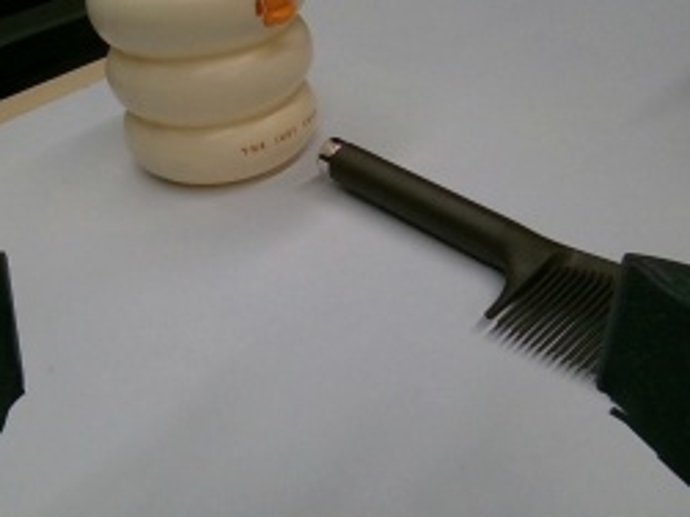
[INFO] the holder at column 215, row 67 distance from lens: 25.5cm
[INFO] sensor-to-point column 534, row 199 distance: 27.4cm
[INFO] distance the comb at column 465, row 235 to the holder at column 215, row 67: 12.7cm
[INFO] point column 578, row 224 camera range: 25.9cm
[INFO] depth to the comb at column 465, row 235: 23.7cm
